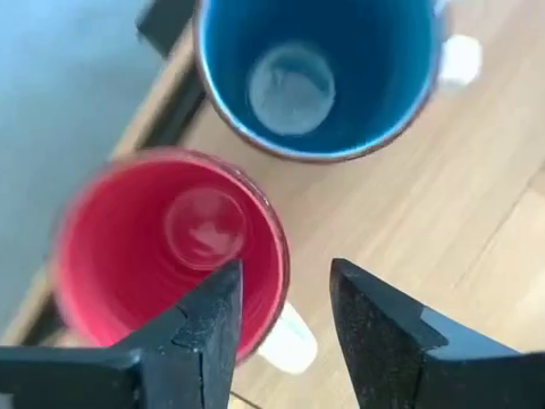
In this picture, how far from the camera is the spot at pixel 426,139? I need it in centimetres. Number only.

23.5

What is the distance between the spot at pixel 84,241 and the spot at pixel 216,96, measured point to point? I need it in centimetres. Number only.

6.8

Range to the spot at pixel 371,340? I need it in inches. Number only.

3.0

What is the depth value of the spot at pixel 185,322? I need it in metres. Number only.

0.066

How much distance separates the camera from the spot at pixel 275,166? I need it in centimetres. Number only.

23.1

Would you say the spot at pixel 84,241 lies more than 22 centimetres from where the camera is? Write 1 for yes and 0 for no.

0

